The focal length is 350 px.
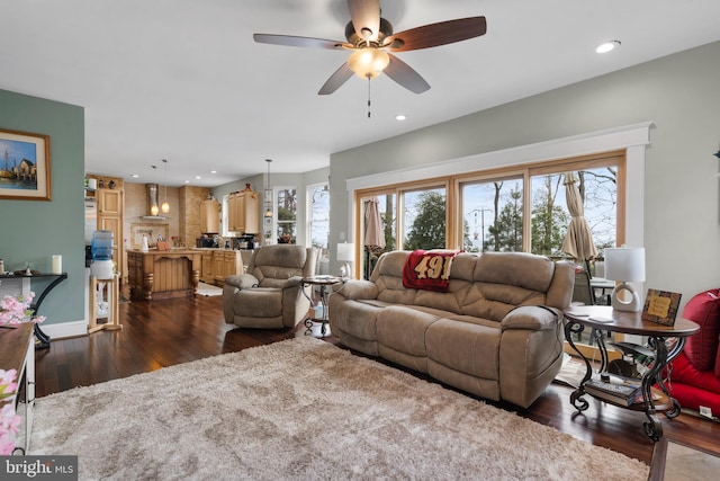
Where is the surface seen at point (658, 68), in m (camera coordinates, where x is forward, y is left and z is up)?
(3.01, -2.59, 1.49)

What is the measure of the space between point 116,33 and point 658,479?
14.5 ft

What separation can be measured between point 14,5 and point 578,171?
4813mm

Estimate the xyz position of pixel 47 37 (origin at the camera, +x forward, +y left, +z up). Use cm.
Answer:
(268, 241, 156)

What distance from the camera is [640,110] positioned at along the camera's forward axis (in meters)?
3.10

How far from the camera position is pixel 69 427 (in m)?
2.07

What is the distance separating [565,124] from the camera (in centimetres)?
354

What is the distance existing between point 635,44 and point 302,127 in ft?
12.1

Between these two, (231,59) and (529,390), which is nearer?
(529,390)

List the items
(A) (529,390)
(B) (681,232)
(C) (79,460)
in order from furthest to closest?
(B) (681,232)
(A) (529,390)
(C) (79,460)

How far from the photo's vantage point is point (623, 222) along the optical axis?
10.7ft

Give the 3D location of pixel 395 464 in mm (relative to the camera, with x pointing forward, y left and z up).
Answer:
(1791, -183, -1157)

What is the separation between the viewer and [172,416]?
222 centimetres

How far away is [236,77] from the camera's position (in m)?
3.34

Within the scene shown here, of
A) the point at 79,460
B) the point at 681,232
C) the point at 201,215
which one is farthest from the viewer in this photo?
the point at 201,215

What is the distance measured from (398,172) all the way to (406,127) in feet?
2.12

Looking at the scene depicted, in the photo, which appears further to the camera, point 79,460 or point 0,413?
point 79,460

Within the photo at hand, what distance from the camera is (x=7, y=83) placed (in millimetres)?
3477

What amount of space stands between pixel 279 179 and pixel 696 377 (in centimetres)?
760

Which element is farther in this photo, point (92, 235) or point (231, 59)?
point (92, 235)

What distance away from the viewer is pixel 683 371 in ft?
8.29

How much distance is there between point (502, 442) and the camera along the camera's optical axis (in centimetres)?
199

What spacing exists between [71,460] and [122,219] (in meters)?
7.75
